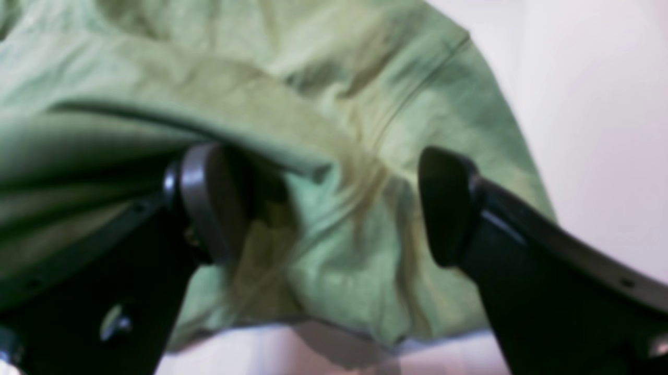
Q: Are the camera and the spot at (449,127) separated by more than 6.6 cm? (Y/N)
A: Y.
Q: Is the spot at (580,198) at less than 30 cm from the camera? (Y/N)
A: Y.
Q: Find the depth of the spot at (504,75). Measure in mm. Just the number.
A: 181
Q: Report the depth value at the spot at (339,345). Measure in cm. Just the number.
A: 11.9
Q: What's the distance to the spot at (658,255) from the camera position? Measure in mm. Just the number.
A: 184
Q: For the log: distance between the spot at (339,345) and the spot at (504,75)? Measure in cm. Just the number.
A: 18.4
